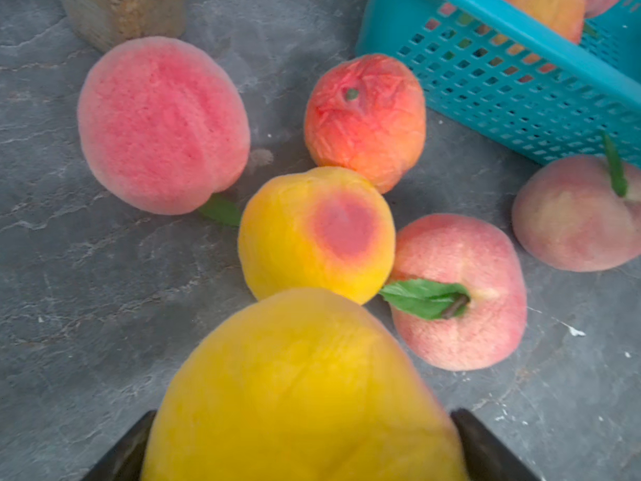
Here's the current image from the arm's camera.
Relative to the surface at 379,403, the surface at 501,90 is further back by 144 millimeters.
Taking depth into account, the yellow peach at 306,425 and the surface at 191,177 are 113 millimeters apart.
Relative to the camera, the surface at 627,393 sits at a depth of 291 millimeters.
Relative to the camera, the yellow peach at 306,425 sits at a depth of 68 millimeters.
